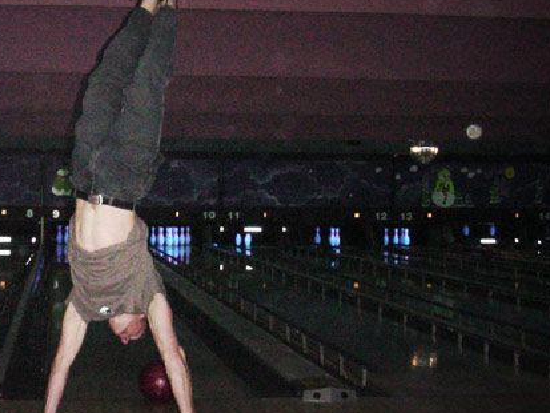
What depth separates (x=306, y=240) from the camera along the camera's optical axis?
19303 millimetres

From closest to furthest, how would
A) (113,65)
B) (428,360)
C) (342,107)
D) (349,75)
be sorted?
(113,65), (428,360), (349,75), (342,107)

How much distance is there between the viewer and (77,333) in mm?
3787

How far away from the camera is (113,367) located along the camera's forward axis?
22.1 feet

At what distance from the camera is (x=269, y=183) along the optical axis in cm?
1764

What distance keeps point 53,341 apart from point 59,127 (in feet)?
20.3

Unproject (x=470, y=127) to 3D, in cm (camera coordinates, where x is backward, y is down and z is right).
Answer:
(-1338, -121, 298)

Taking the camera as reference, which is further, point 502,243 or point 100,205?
point 502,243

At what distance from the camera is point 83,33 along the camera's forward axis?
24.8 ft

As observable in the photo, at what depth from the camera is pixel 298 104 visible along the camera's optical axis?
35.9 feet

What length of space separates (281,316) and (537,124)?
6456mm

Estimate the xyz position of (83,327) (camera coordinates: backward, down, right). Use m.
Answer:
(-3.80, 0.53, -0.84)

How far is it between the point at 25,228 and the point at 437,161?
887 cm

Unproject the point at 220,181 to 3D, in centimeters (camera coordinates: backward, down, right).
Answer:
(-1738, -49, -110)

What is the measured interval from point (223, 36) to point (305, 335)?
9.14ft

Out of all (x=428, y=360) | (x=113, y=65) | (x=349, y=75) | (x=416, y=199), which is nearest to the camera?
(x=113, y=65)

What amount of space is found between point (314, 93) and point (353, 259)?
269 inches

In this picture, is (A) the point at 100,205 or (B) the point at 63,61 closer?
(A) the point at 100,205

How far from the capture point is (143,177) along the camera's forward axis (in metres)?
3.44

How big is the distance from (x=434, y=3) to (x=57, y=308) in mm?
5445

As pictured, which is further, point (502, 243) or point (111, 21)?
point (502, 243)

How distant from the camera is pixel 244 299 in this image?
10.2 metres

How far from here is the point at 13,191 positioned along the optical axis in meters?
16.3
